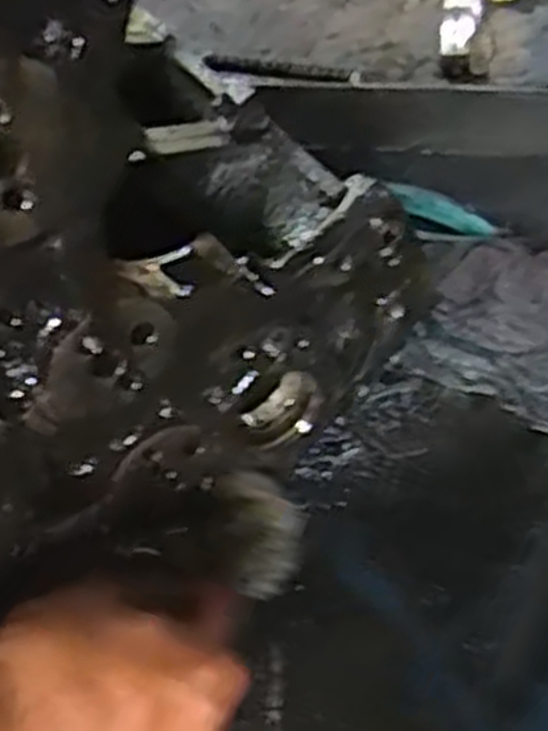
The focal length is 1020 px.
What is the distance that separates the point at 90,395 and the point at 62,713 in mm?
123

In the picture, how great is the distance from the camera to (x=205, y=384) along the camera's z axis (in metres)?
0.40

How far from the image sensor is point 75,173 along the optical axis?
1.026ft

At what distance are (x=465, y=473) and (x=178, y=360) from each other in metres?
0.26

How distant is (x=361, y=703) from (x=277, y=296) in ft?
0.68

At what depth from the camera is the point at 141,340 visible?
36.6cm

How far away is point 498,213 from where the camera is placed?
757 millimetres

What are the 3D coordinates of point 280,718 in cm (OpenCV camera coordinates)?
(0.3, 16.6, 46.5)

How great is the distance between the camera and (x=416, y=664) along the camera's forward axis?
1.613 feet

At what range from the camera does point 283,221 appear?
1.557 ft

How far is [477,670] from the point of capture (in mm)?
490

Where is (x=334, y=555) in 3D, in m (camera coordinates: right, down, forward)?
(0.032, 0.100, 0.531)

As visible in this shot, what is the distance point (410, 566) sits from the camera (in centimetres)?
53.2

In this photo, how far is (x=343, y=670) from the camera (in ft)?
1.59

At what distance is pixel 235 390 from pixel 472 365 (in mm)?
248

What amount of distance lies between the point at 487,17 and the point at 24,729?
82.6 centimetres

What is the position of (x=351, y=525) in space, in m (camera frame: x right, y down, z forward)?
(0.042, 0.087, 0.548)

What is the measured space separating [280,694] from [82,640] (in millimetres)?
193
